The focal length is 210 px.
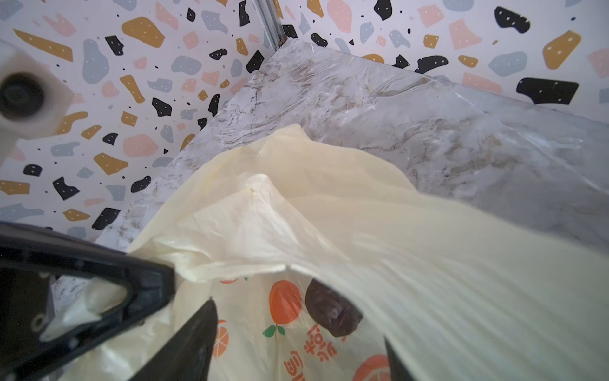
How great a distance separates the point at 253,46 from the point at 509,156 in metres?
0.554

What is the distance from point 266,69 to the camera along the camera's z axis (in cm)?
49.6

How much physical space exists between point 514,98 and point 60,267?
19.28 inches

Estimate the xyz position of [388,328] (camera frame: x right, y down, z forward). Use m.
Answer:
(0.036, 0.054, 0.087)

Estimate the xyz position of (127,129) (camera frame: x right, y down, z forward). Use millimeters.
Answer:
(-355, -112, 437)

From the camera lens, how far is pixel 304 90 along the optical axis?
1.398 feet

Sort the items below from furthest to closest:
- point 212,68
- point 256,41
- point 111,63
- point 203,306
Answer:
1. point 256,41
2. point 212,68
3. point 111,63
4. point 203,306

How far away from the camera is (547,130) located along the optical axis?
263 mm

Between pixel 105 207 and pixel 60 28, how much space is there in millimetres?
316

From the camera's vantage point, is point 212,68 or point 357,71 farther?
point 212,68

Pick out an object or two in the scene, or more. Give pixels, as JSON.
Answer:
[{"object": "dark brown fruit", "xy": [332, 313]}]

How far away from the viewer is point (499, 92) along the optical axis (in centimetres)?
31.9

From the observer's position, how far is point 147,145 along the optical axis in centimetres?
47.6

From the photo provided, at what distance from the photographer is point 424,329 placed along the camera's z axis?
0.094 metres

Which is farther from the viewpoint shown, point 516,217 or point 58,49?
point 58,49

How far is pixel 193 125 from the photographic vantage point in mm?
526

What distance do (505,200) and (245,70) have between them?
22.59 inches

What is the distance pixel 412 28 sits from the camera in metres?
0.336
